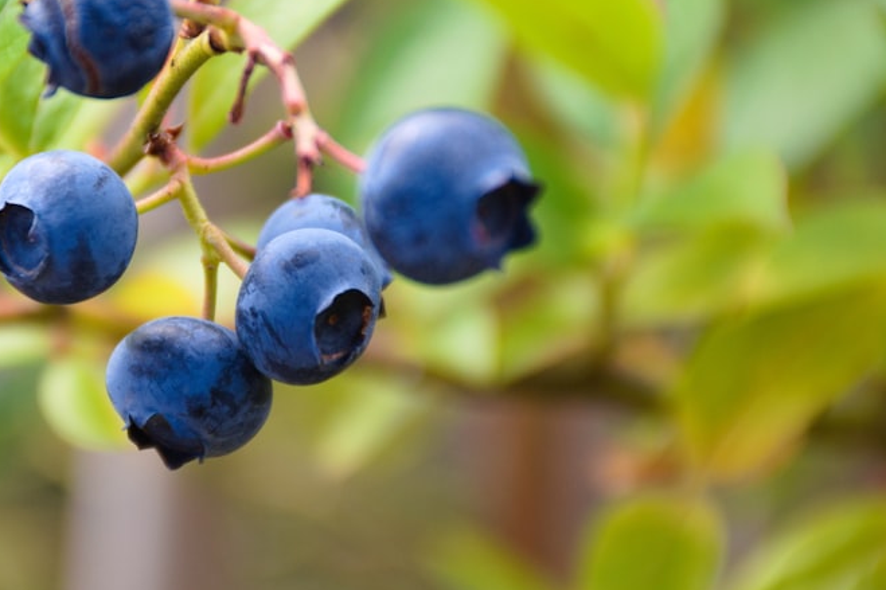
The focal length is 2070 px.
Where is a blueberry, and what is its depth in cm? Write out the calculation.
Position in the image: (447, 195)
Edges: (360, 202), (539, 188)
Span in pixels = √((539 − 360)² + (202 − 188)²) = 180 px
Physical span ≈ 1.5 cm
Depth = focal length × physical span / span in pixels = 2070 × 1.5 / 180 = 17.2 cm
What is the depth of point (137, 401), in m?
0.17
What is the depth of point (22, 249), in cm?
16.7
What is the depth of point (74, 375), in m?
0.25
